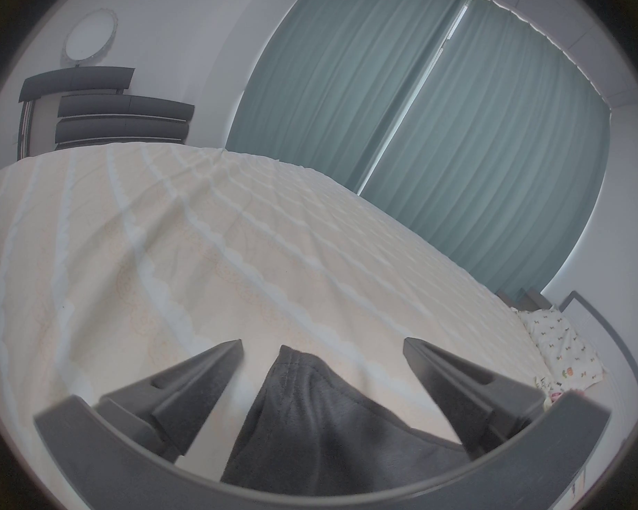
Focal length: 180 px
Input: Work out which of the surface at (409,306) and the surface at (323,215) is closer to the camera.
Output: surface at (409,306)
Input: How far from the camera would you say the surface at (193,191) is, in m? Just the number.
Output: 0.222
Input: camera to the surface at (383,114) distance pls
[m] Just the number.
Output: 1.038
